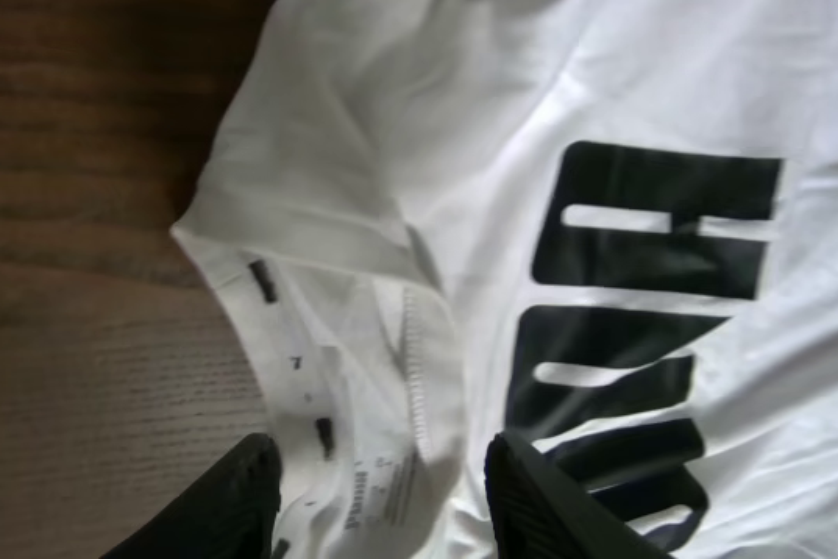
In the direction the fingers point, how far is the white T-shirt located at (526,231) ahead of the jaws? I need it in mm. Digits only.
91
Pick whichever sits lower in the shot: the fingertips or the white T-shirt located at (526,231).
the fingertips
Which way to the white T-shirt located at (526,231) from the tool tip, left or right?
right
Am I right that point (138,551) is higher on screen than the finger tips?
no
